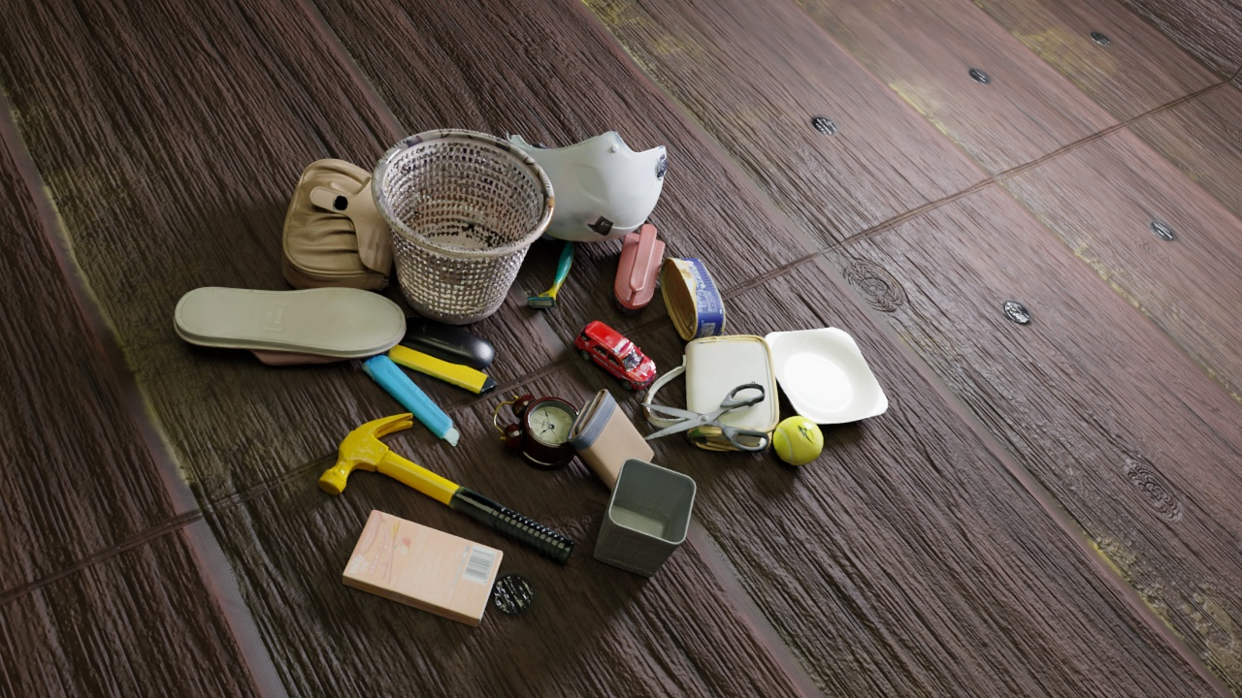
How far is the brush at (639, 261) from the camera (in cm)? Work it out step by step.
Edges: (649, 223), (628, 310)
Physical span across the line of sight: about 13.3 cm
Span in the image = sqrt((649 - 628)^2 + (310 - 223)^2) = 89 px
Focal length: about 890 px
Distance from the camera = focal length * physical span / span in the image = 890 * 13.3 / 89 = 133.0 cm
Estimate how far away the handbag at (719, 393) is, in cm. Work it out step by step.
Edges: (642, 403), (779, 403)
Physical span across the line of sight: about 18.8 cm
Span in the image = 779 - 642 = 137 px
Distance from the camera = focal length * physical span / span in the image = 890 * 18.8 / 137 = 122.1 cm
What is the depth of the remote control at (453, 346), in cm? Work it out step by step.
Edges: (406, 330), (495, 355)
Physical span across the line of sight: about 12.3 cm
Span in the image = sqrt((495 - 406)^2 + (355 - 330)^2) = 92 px
Distance from the camera = focal length * physical span / span in the image = 890 * 12.3 / 92 = 119.0 cm
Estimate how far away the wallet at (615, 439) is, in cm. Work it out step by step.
Edges: (597, 392), (649, 462)
Physical span across the line of sight: about 10.9 cm
Span in the image = sqrt((649 - 597)^2 + (462 - 392)^2) = 87 px
Distance from the camera = focal length * physical span / span in the image = 890 * 10.9 / 87 = 111.5 cm
